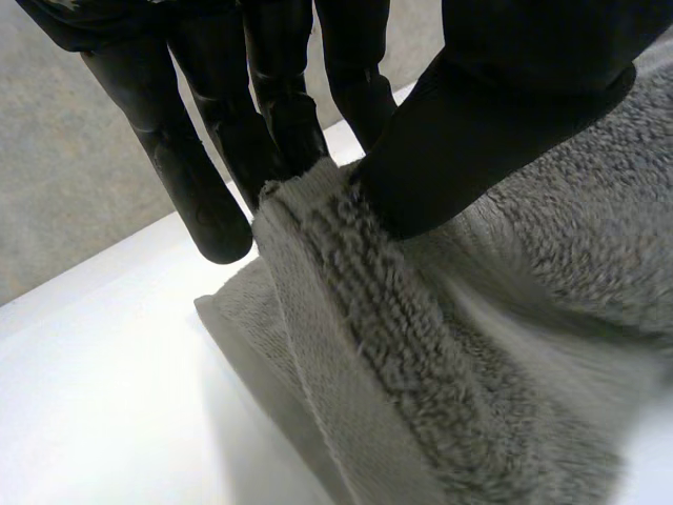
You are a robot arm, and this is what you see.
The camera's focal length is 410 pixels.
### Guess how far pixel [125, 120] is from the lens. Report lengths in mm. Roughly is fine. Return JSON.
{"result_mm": 583}

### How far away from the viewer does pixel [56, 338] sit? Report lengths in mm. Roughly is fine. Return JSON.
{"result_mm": 420}

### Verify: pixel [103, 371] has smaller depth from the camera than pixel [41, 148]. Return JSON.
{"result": true}

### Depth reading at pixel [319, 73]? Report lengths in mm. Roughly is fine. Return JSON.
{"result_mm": 688}

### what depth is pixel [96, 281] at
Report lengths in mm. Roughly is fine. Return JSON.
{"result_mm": 529}

